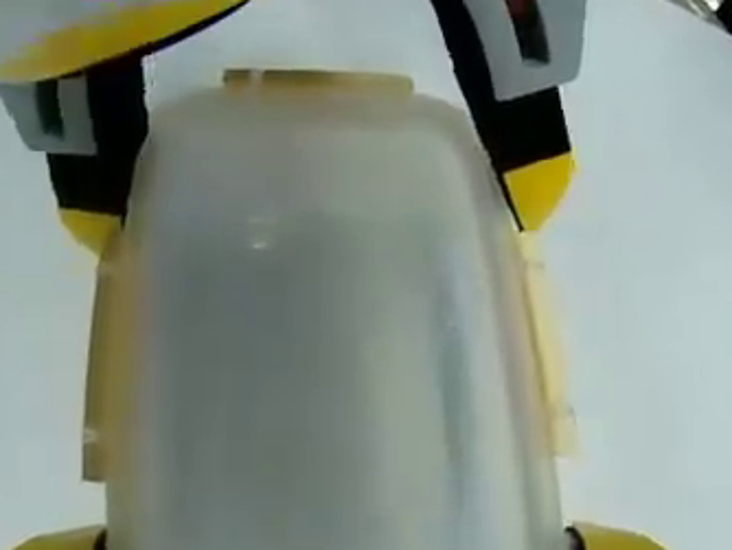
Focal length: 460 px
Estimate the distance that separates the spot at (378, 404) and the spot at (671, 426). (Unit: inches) 6.7
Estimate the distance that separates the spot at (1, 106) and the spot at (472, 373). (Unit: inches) 11.4
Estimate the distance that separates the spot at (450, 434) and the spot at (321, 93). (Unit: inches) 5.0
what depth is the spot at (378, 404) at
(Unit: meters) 0.132
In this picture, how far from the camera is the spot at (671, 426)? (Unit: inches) 7.6
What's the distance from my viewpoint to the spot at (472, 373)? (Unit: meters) 0.140
